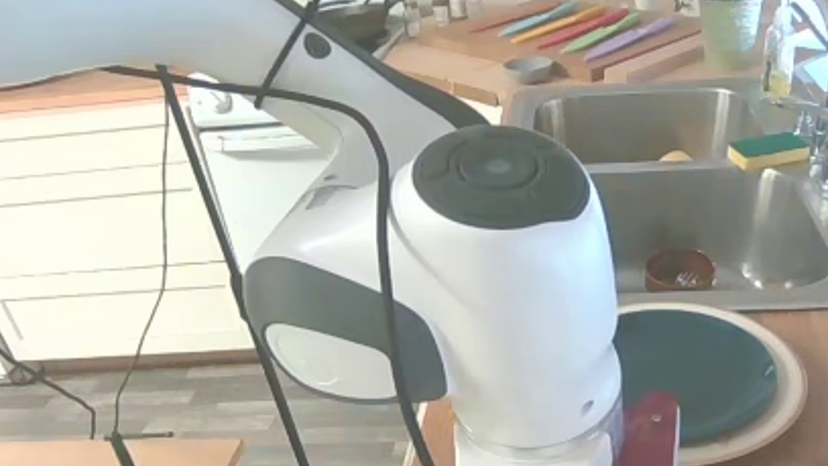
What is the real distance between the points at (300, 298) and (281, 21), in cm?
15.5
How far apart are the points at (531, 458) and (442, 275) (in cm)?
11.1
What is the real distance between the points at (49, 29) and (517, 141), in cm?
20.8
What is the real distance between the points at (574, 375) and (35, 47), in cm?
27.5
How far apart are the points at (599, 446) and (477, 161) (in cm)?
15.3
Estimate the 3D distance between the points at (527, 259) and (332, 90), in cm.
17.9
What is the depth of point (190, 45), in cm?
40.8
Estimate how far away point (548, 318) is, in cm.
32.5
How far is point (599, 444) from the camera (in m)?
0.388
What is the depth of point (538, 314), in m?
0.322
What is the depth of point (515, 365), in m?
0.340
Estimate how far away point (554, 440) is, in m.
0.379
